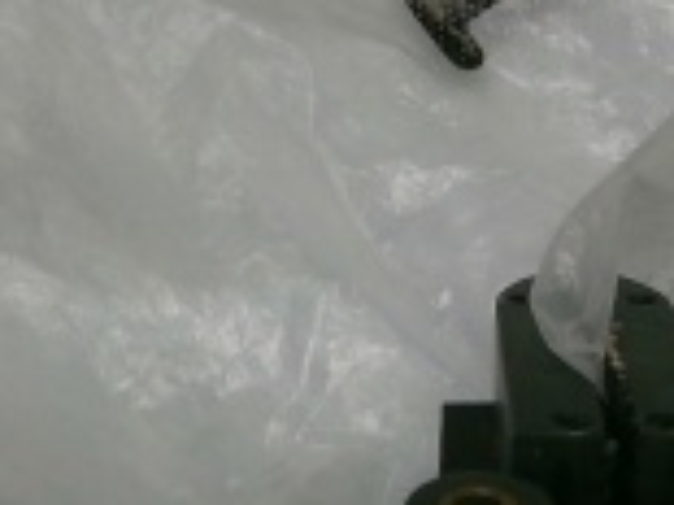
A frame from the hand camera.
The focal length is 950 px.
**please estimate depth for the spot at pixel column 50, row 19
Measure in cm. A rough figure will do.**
19 cm.

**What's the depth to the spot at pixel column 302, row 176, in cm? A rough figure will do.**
17 cm.

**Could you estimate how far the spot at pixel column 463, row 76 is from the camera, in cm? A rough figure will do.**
18 cm.

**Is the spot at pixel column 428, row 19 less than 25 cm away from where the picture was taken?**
Yes.

